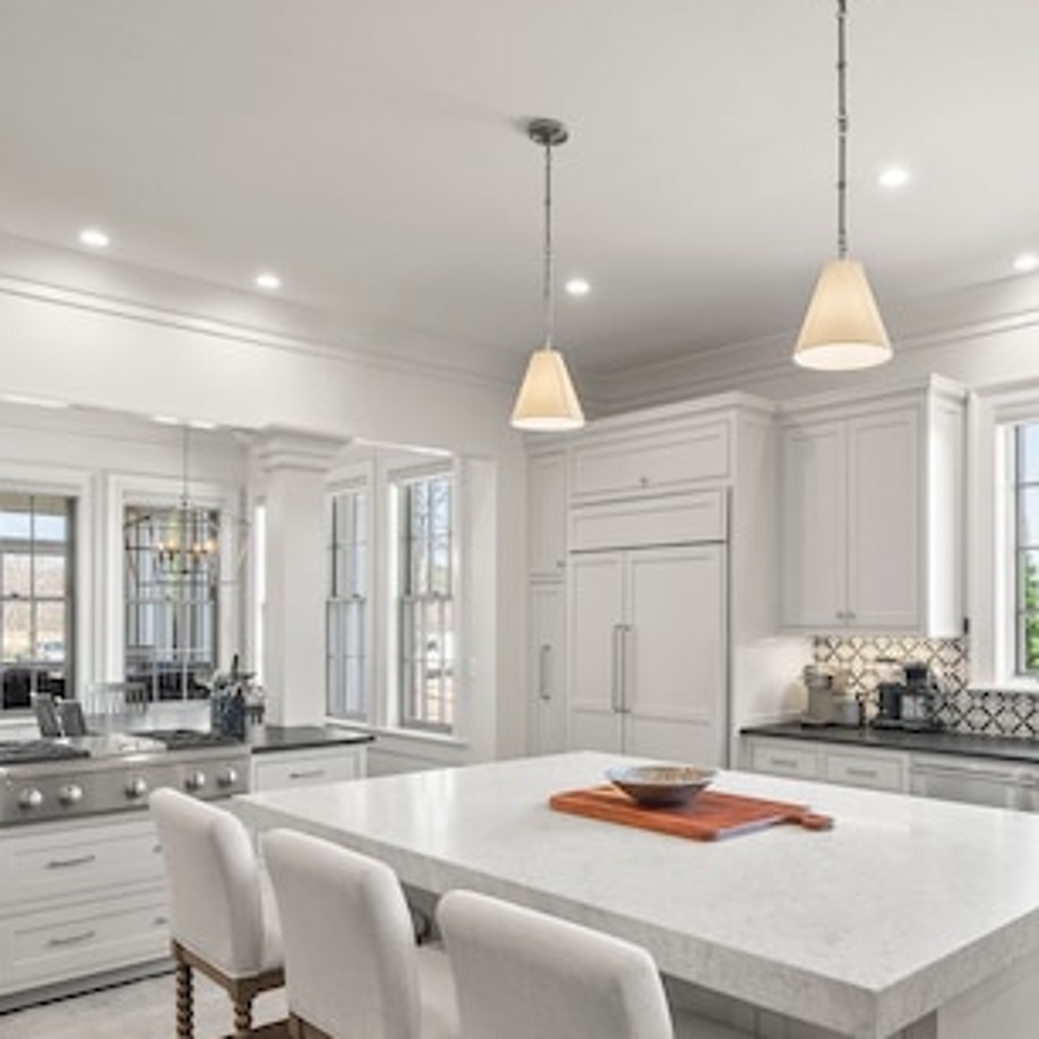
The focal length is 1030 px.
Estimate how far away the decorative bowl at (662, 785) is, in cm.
266.0
